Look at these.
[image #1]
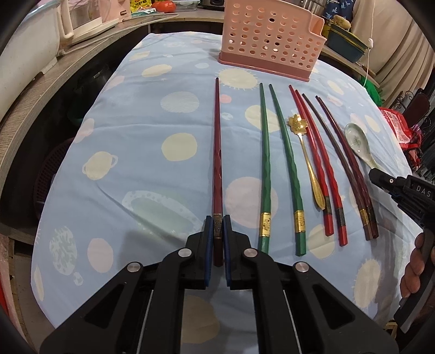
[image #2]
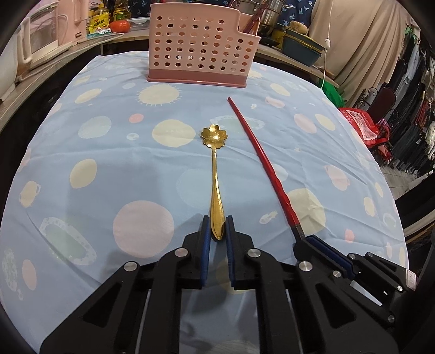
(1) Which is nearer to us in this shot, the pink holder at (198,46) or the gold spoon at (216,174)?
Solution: gold spoon
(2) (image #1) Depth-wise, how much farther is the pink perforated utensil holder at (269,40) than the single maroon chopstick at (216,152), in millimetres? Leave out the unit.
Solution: 46
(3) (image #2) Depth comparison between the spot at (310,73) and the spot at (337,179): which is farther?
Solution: spot at (310,73)
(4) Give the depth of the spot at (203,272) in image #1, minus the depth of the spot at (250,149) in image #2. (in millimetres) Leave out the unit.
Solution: -114
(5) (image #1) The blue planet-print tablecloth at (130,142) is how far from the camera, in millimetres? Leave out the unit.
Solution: 156
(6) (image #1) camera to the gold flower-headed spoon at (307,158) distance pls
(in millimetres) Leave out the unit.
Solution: 167
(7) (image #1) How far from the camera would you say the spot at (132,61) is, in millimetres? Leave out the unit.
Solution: 251
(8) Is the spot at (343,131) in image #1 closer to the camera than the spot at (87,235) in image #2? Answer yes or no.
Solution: no
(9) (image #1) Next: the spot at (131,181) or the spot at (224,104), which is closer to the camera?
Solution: spot at (131,181)
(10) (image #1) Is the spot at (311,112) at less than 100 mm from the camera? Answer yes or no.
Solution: no
